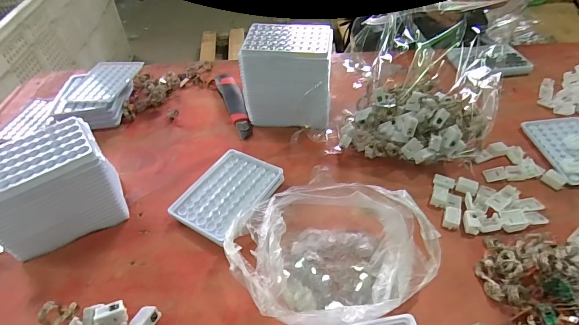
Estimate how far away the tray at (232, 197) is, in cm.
47.0
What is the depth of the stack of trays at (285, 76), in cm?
55.1
